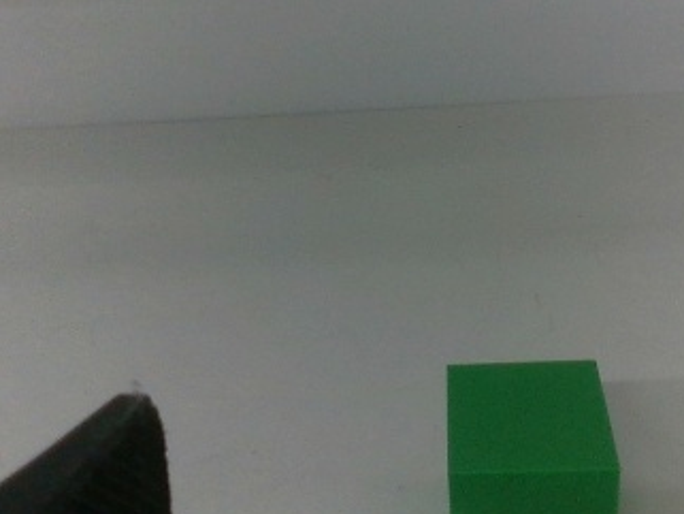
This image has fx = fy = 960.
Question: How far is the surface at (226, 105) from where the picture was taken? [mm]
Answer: That's 654 millimetres.

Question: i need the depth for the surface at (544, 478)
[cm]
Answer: 28.6 centimetres, roughly.

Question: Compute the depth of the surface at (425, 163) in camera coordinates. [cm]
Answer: 57.6 centimetres, roughly.

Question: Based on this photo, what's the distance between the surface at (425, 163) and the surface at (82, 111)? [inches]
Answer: Looks like 9.6 inches.

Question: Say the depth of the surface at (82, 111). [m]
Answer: Roughly 0.661 metres from the viewpoint.

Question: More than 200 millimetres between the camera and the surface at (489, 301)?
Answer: yep

